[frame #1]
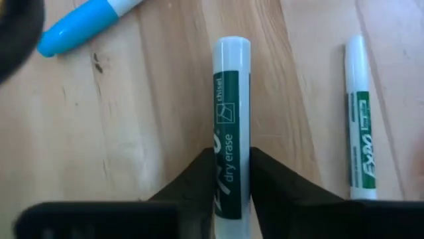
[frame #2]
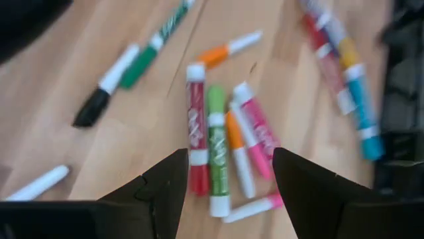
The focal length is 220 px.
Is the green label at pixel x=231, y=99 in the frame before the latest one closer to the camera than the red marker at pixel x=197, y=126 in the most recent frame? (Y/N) Y
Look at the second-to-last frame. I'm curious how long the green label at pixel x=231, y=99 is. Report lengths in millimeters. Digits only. 59
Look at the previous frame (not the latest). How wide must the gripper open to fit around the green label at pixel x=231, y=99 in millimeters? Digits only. 10
